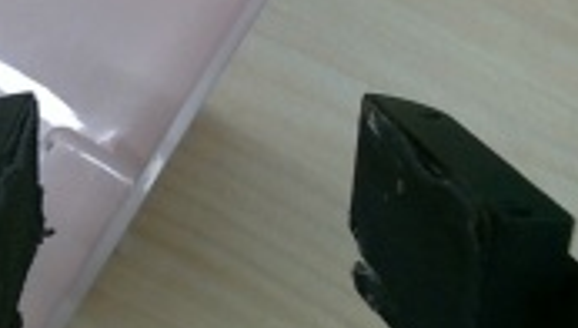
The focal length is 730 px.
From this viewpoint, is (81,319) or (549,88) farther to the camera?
(549,88)

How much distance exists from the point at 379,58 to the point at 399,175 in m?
0.15

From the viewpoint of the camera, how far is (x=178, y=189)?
8.81 inches

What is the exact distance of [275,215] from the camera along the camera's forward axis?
22.6 cm

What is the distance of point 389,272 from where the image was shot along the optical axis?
0.10 meters

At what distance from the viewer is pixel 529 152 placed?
23.9 centimetres

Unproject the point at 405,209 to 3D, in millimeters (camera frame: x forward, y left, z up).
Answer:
(93, -13, -5)

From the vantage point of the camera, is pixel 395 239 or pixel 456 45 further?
pixel 456 45

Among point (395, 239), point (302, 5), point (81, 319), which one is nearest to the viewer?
point (395, 239)

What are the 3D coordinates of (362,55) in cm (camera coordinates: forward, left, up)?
(23.7, -2.2, 3.5)

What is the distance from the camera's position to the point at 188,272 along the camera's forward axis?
0.22 meters

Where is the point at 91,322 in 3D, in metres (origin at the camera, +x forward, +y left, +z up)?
(0.214, 0.059, -0.048)

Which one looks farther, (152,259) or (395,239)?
(152,259)

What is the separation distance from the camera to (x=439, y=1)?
0.24m

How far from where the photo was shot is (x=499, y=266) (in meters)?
0.08

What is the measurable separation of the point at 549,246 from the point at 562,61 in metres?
0.18

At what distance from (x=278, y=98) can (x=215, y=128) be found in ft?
0.07

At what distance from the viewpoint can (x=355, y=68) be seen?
0.24 meters

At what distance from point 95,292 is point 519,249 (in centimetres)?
16.3

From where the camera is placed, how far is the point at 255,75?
0.23 meters

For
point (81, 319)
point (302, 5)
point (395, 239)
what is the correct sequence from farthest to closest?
point (302, 5) > point (81, 319) > point (395, 239)
